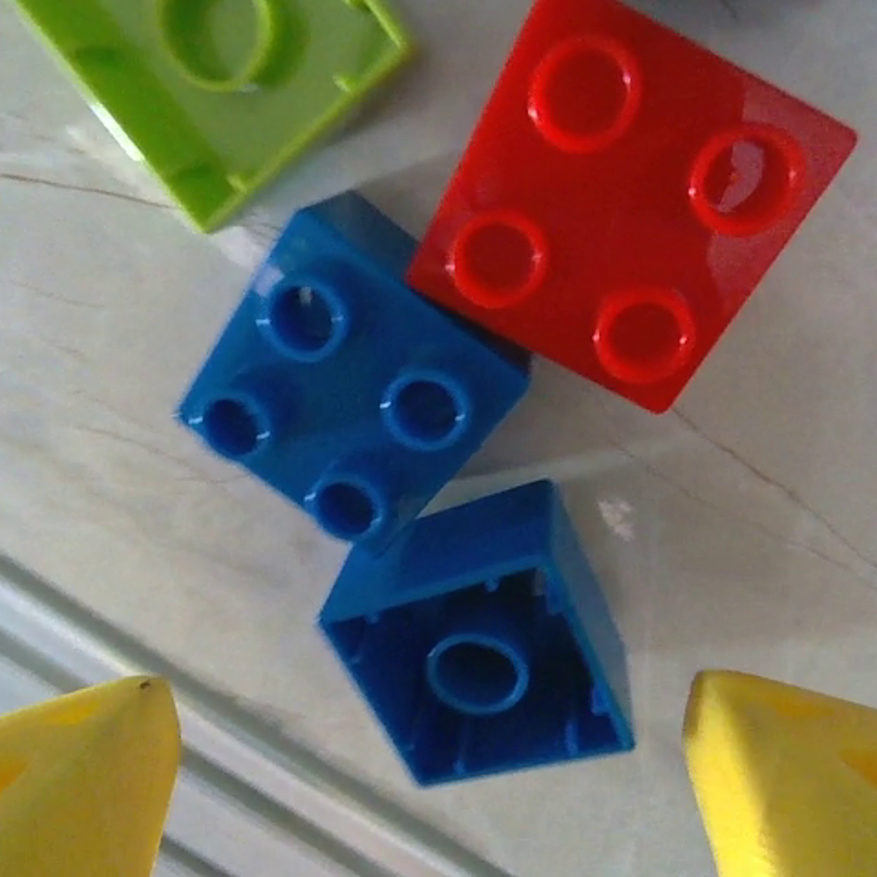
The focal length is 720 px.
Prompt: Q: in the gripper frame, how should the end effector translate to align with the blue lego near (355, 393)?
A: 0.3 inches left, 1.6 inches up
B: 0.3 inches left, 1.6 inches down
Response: A

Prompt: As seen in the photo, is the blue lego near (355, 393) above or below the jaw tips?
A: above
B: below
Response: A

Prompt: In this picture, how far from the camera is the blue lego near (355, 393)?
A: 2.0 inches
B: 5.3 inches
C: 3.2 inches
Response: C

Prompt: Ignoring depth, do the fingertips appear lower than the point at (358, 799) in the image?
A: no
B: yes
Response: A

